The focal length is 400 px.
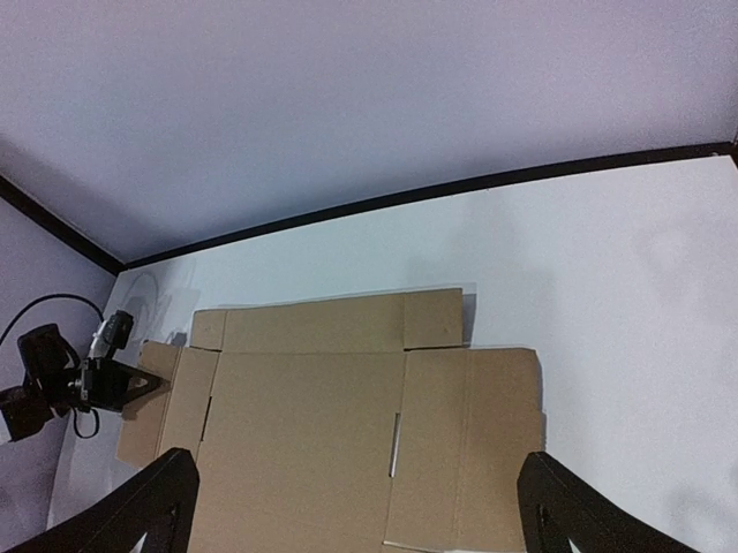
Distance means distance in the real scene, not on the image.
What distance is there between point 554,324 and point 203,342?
1.461 feet

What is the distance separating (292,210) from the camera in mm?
575

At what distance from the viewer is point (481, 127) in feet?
1.285

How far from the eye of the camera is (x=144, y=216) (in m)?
0.648

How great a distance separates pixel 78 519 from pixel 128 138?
0.560m

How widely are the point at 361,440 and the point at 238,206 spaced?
0.402 metres

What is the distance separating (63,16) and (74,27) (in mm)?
20

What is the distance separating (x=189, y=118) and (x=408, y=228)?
0.304 meters

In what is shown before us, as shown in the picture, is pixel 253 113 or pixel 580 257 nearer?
pixel 580 257

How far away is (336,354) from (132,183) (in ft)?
1.483

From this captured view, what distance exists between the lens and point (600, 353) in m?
0.284

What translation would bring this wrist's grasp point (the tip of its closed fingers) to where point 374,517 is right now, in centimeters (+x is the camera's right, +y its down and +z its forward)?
(1.3, 15.8, 20.7)

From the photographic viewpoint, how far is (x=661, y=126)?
321mm

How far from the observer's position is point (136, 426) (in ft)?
1.539

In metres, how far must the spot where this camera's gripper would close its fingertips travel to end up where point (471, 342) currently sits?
0.273

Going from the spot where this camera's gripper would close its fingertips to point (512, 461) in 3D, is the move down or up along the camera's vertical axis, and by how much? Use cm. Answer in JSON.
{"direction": "down", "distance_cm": 9.5}

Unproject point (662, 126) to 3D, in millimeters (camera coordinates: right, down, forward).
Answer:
(331, -165, 321)

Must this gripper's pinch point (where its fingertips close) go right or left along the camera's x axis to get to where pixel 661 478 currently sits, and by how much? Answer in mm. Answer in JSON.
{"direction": "right", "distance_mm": 229}

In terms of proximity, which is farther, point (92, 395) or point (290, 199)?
point (290, 199)

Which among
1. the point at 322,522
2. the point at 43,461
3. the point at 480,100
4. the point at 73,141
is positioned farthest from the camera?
the point at 43,461

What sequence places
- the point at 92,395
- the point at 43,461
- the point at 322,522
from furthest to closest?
the point at 43,461
the point at 92,395
the point at 322,522

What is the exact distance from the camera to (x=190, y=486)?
9.0cm

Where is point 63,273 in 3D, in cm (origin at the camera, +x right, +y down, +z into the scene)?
(-68.0, -0.8, 73.6)

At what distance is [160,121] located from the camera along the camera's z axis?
0.443m

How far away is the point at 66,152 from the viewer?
1.671 feet

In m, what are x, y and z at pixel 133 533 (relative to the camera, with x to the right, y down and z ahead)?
(-0.046, 0.053, 0.060)

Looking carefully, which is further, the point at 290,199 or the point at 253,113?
the point at 290,199
